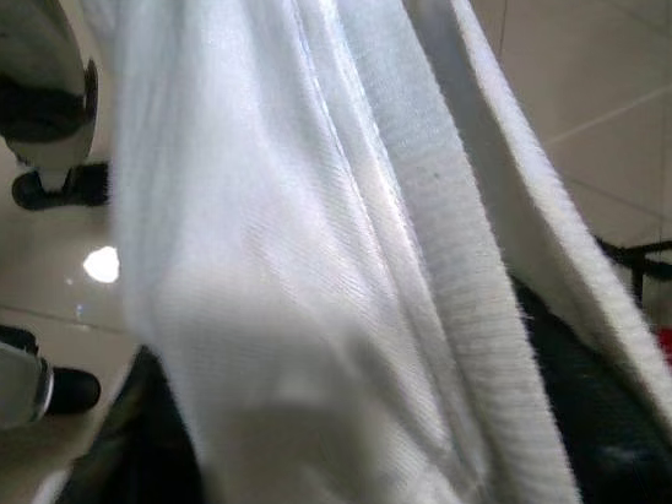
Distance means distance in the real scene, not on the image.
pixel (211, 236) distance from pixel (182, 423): 2.5cm
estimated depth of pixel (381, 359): 6.8cm
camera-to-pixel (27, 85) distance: 39.6cm
